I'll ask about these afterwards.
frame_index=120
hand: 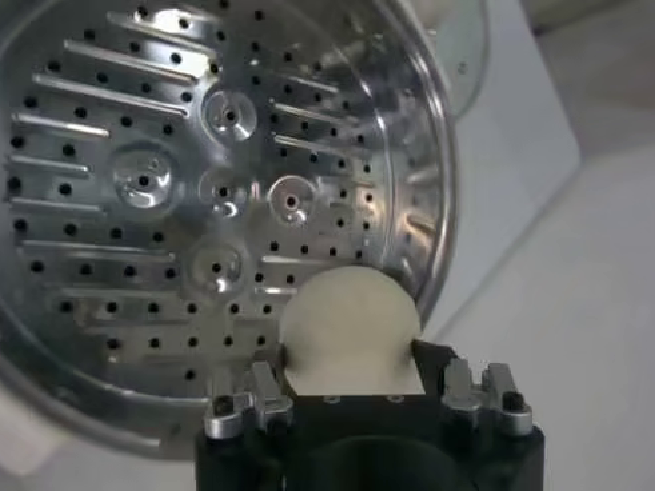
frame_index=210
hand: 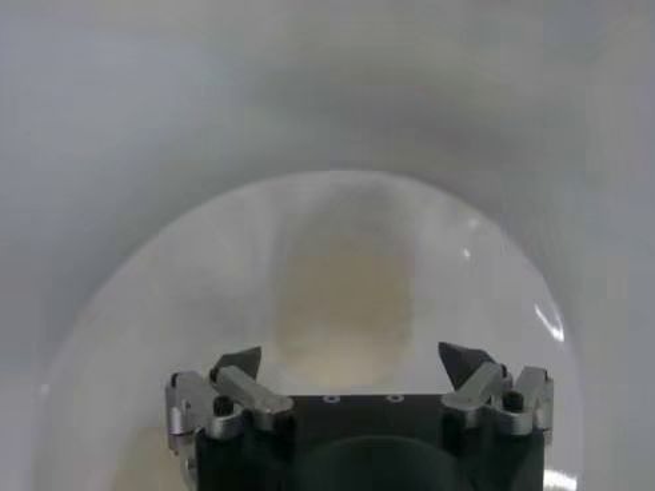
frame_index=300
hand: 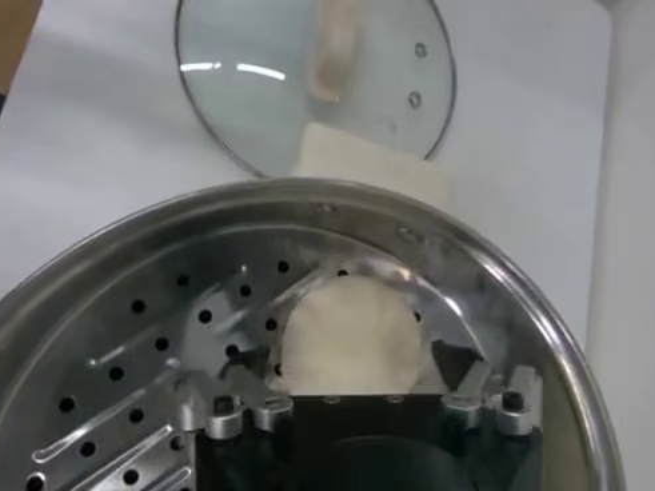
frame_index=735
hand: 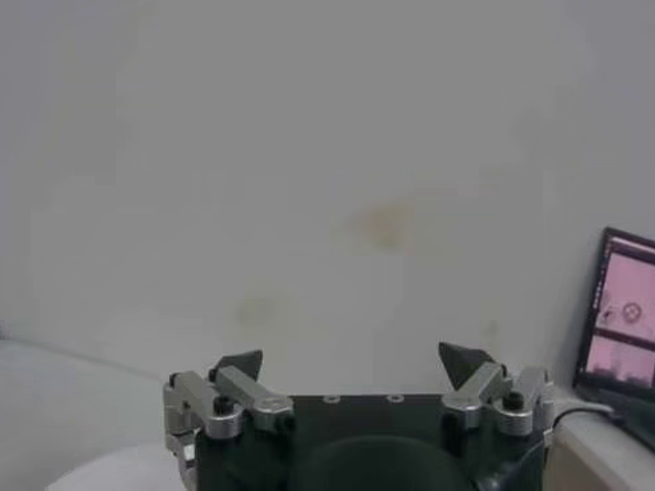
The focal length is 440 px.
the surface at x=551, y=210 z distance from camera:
0.657 m.
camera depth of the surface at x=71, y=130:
0.654 m.
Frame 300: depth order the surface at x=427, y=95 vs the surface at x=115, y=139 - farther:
The surface at x=427, y=95.
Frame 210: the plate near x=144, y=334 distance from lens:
0.228 m.
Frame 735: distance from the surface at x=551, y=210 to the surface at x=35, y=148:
0.778 m.
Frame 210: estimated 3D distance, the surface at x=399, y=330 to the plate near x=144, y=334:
0.145 m.
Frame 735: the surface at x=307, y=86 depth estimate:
0.631 m.
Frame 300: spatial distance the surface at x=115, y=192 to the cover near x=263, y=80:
0.171 m.
